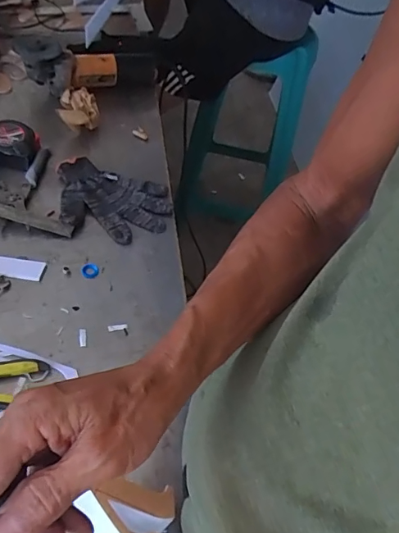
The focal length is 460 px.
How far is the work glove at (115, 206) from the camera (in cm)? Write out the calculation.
Edges: (58, 173), (172, 215)
Real size ≈ 19.2 cm
Size in the image = √((172 − 58)² + (215 − 173)²) = 121 px
Distance from the camera = focal length × real size / size in the image = 460 × 19.2 / 121 = 73.0 cm
